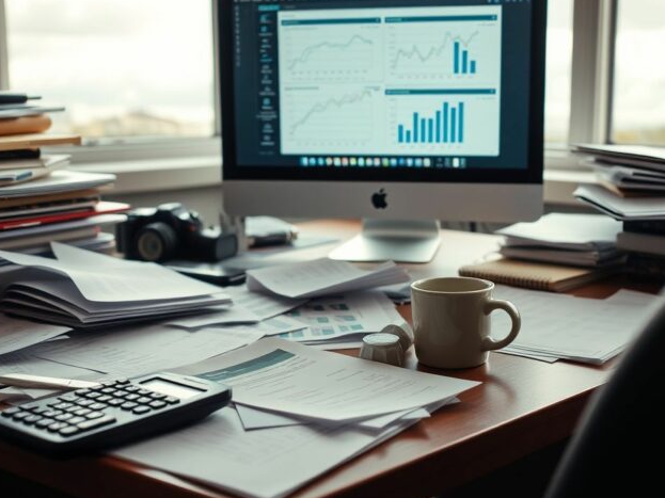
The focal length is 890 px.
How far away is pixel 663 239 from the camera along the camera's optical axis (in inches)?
53.7

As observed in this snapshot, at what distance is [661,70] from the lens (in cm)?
208

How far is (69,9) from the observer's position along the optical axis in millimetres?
2198

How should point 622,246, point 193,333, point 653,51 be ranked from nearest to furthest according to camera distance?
1. point 193,333
2. point 622,246
3. point 653,51

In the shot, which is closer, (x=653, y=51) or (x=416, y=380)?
(x=416, y=380)

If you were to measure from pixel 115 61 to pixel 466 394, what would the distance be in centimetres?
171

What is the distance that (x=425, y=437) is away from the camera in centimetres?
76

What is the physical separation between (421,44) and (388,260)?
38 centimetres

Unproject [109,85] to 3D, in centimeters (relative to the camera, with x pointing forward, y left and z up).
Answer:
(230, 57, 42)

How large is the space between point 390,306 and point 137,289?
34 cm

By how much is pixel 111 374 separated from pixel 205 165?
1330 millimetres

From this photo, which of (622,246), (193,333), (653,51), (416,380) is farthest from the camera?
(653,51)

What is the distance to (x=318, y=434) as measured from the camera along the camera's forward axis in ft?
2.46

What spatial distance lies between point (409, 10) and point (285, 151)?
1.10 ft

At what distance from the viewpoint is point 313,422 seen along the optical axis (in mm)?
776

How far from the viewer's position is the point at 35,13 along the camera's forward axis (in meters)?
2.12

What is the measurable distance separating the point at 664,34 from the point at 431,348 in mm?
1430

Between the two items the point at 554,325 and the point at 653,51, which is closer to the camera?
the point at 554,325

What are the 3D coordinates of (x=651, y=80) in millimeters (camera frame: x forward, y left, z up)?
(2099, -765, 404)

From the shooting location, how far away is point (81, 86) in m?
2.24

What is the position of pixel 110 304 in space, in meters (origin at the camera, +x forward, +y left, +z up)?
(1.10, 0.27, -0.07)

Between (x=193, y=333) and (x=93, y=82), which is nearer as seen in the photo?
(x=193, y=333)

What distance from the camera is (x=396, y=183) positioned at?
5.18ft
